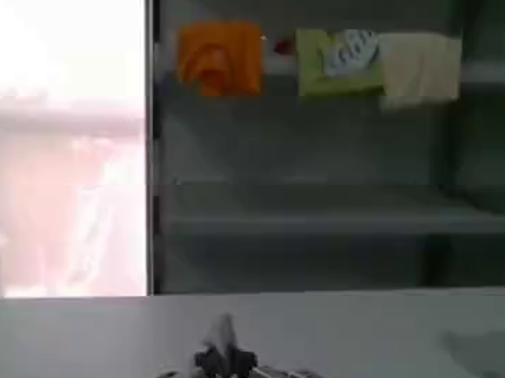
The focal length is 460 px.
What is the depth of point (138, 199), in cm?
159.1
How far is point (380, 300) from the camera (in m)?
0.536
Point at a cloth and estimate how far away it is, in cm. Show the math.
Location: (219, 46)
Edge pixels: (178, 58), (260, 58)
Span in the image = 260 − 178 = 82 px
True span ≈ 17.2 cm
Distance from the camera = focal length × true span / span in the image = 460 × 17.2 / 82 = 96.5 cm
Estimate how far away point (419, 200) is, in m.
1.303
